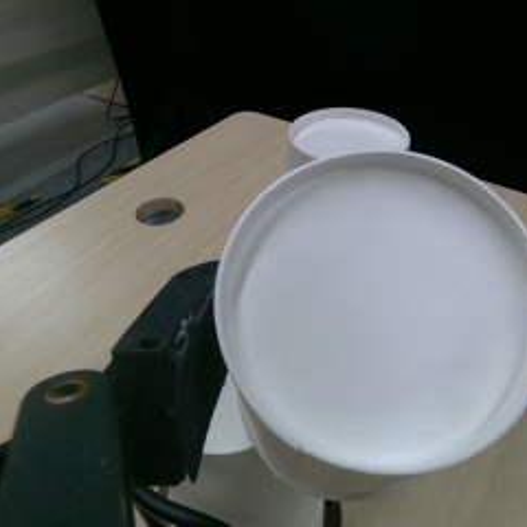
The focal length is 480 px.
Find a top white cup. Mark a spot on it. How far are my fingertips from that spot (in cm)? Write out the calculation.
Where the fingertips would meet: at (361, 295), depth ≈ 11.4 cm
Top white cup: at (332, 132), depth ≈ 22.1 cm
Ahead = object depth - fingertip depth = 22.1 - 11.4 = 10.7 cm
Right of the fingertips ≈ -0.4 cm
Down from the fingertips ≈ -6.8 cm
Distance = √(ahead² + right² + down²) = √(10.7² + (-0.4)² + (-6.8)²) = 12.7 cm
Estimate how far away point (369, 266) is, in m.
0.085
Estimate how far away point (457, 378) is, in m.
0.079
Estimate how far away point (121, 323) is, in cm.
38.1
